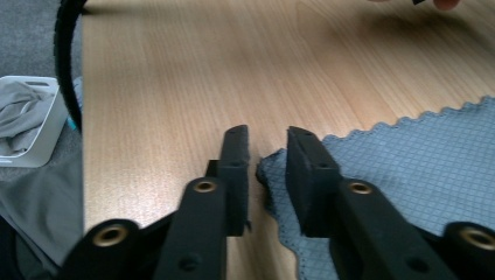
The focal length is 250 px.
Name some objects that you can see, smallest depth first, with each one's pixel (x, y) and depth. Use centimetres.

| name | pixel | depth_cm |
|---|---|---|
| blue-gray cloth | [438, 169] | 11.7 |
| white plastic basket | [40, 152] | 69.3 |
| gray cloth | [23, 109] | 74.2 |

